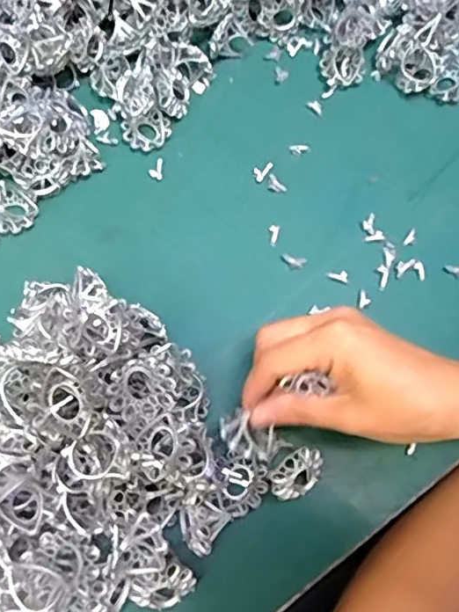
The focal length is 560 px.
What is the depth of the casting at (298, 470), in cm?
31.4
